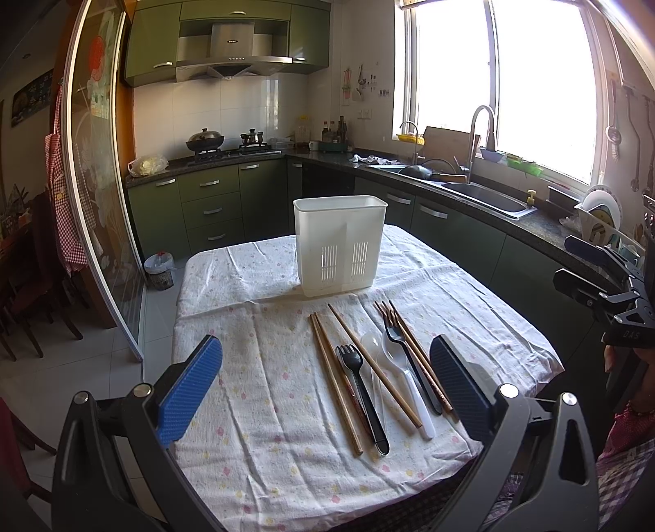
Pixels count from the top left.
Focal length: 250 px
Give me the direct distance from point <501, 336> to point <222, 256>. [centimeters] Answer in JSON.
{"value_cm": 60}
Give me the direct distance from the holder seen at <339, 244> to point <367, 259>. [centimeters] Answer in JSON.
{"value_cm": 6}
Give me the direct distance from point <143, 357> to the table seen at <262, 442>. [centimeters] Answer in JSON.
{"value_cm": 128}
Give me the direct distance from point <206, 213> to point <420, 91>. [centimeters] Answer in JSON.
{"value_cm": 184}
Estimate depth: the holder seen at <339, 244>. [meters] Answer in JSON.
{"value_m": 0.40}
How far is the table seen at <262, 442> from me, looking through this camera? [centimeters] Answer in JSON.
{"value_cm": 22}
